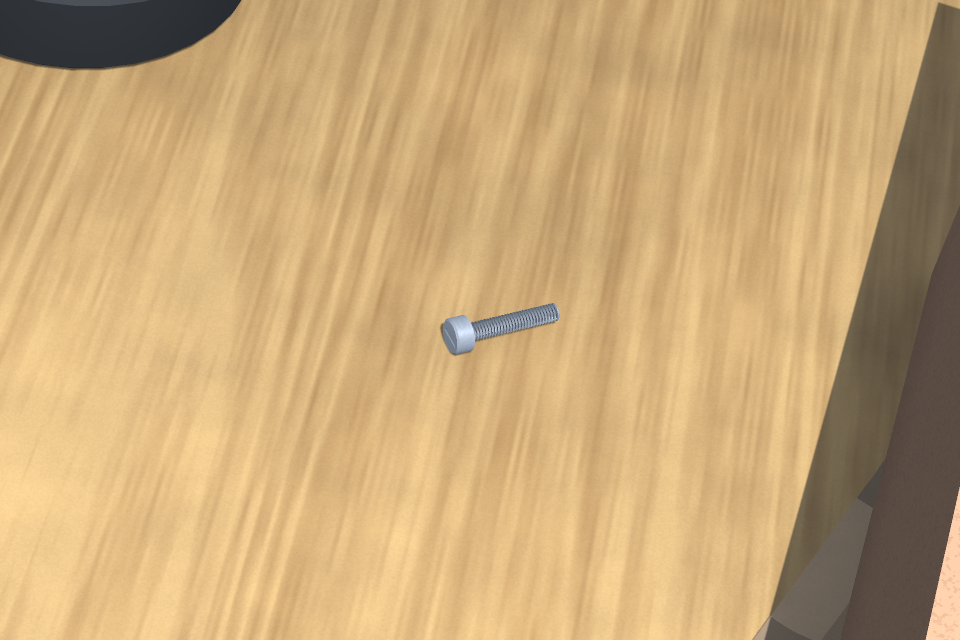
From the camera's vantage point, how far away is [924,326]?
86.4 centimetres

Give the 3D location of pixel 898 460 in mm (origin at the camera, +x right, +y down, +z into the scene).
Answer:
(121, 40, 799)

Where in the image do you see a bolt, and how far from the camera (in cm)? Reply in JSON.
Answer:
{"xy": [470, 332], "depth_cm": 84.5}

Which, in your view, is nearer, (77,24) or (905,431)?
(905,431)

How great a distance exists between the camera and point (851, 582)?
814 millimetres

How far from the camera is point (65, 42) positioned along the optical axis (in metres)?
0.895

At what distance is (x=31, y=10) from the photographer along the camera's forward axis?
886 millimetres

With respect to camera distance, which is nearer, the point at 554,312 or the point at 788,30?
the point at 554,312

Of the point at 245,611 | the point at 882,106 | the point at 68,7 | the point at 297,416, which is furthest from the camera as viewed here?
the point at 882,106

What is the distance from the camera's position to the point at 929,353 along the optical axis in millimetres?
813

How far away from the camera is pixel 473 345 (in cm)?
84.7

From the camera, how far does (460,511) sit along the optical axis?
2.662 ft

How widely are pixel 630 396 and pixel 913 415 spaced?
0.312 ft

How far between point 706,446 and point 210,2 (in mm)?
224

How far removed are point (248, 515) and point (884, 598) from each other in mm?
193

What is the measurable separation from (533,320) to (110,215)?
5.38 inches

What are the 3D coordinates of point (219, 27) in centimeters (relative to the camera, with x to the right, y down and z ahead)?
(-8.8, -9.8, 93.3)

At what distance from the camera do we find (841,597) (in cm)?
80.9
